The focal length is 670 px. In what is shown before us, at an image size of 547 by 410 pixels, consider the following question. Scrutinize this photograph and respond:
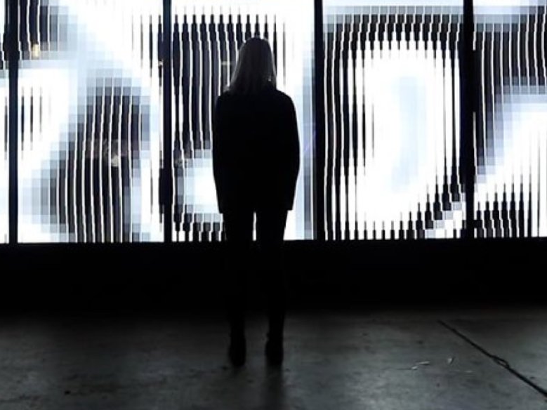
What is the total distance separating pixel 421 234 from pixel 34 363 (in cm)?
335

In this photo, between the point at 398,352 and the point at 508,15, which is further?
the point at 508,15

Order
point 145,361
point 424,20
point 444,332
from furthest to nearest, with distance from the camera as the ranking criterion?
point 424,20, point 444,332, point 145,361

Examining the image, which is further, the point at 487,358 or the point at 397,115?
the point at 397,115

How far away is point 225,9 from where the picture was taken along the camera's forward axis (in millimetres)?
5518

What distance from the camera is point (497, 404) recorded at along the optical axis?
339 centimetres

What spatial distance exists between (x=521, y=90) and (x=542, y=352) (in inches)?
95.4

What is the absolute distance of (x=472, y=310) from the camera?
553 cm

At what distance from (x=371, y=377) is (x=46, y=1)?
3924mm

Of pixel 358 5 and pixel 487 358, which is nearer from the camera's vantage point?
pixel 487 358

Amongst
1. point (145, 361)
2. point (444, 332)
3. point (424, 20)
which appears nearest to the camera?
point (145, 361)

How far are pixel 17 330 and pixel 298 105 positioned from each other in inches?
112

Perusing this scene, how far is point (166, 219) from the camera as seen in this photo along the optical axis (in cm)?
553

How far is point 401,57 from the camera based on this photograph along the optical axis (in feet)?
18.6

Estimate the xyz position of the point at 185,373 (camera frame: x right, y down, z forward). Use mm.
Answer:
(-502, 948, 3780)

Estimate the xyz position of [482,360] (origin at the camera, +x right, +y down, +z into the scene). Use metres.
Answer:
(1.24, 0.92, 4.14)

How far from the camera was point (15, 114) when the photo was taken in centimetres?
534

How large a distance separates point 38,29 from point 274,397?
367 cm

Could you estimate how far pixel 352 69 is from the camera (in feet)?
18.5

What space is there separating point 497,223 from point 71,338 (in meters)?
3.65

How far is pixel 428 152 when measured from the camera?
5763mm

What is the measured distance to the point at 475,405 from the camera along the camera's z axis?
338 centimetres

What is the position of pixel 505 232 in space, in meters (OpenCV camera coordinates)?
(1.98, 0.23, 5.90)
